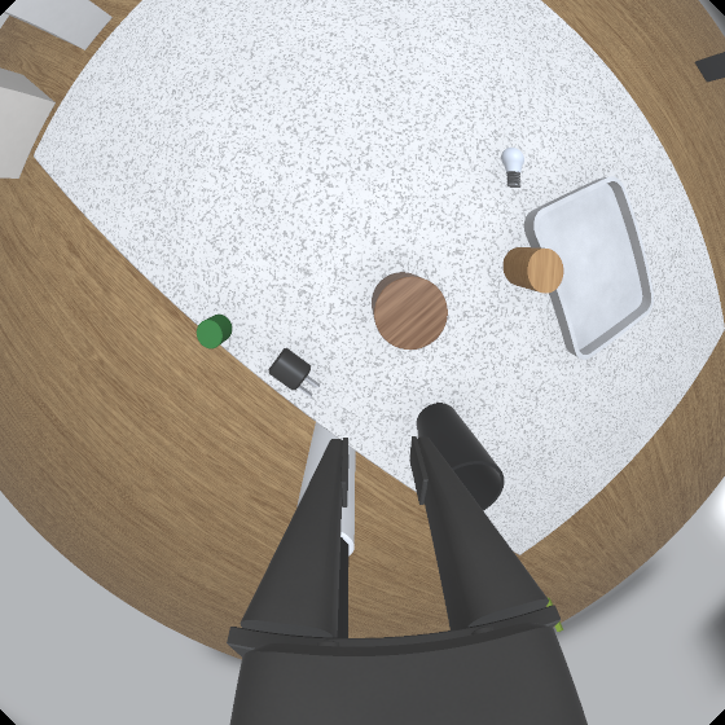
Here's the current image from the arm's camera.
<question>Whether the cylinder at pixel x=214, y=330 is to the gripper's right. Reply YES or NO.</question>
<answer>NO</answer>
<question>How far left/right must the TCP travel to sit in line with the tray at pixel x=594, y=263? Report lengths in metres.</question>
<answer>Right by 0.251 metres</answer>
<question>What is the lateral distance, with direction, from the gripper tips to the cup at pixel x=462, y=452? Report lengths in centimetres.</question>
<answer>Right by 7.0 centimetres</answer>
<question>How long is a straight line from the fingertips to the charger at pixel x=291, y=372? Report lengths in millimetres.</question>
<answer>~158 millimetres</answer>
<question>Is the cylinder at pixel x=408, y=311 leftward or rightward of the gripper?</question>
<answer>Right</answer>
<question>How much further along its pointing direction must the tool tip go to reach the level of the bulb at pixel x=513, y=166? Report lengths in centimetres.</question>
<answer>~15.1 centimetres</answer>
